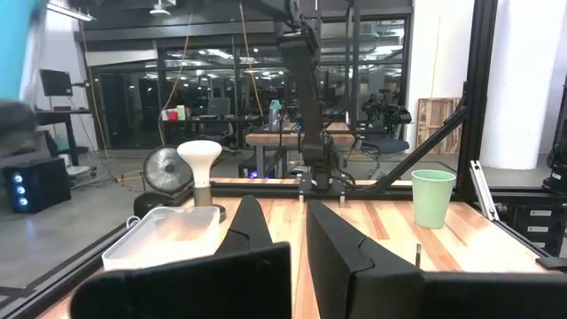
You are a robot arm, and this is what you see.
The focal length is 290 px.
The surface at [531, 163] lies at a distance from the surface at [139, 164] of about 4.96 m.
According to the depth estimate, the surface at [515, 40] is 3.04 m from the camera.
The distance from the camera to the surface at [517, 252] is 0.48 m.
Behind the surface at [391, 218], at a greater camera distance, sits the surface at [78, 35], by 3.45 m.
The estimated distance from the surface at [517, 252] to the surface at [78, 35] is 5.32 m.
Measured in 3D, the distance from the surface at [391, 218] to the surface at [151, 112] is 4.37 m.
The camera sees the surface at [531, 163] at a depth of 3.22 m.
